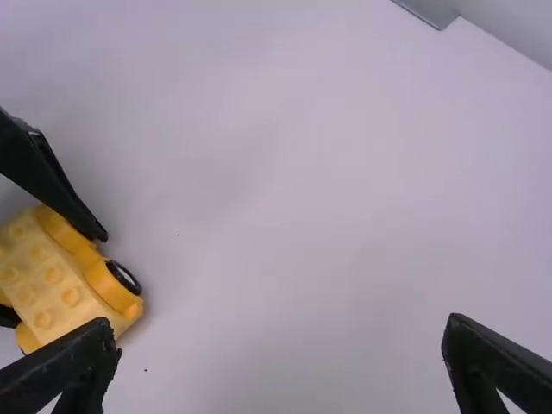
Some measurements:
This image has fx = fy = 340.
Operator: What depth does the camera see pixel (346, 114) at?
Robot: approx. 26.5 centimeters
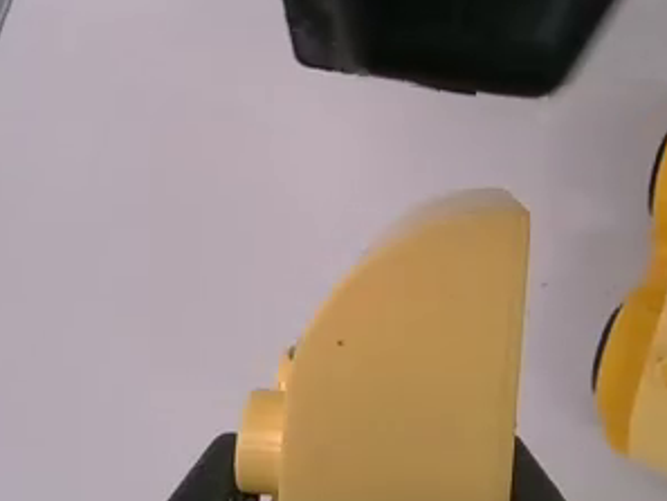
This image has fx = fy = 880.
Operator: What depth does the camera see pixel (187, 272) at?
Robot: approx. 32.4 centimeters
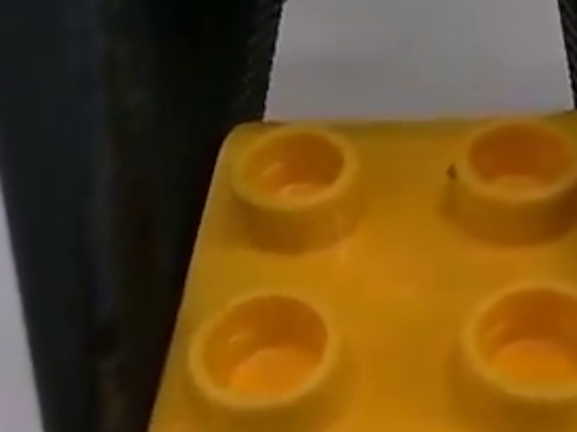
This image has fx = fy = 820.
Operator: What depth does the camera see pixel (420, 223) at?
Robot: approx. 6.1 centimeters
